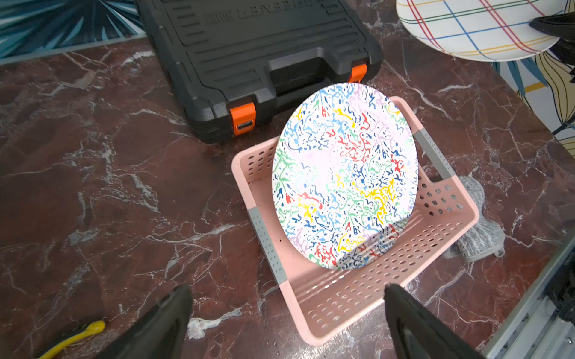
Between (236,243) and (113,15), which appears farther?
(113,15)

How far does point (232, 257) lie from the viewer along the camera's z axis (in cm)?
28.2

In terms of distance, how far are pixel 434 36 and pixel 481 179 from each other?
0.288m

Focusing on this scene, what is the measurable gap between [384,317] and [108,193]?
1.399 feet

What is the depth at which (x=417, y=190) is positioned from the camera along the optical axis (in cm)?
35.3

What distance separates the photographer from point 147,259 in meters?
0.262

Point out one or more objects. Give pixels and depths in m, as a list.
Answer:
- pink perforated basket (341, 311): 0.229 m
- squiggle-patterned plate (346, 173): 0.299 m

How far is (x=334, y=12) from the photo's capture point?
37.9 cm

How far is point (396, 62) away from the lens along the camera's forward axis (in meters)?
0.487

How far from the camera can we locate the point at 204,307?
257mm

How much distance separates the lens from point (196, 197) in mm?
299

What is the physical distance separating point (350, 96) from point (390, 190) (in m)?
0.156

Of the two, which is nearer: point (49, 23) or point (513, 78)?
point (49, 23)

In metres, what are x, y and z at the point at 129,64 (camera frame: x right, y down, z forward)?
(-0.272, -0.186, 0.348)

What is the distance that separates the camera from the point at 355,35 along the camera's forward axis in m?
0.368

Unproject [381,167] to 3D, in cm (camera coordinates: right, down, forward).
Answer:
(15.0, -1.7, 32.1)

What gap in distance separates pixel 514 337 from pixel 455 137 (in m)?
0.348
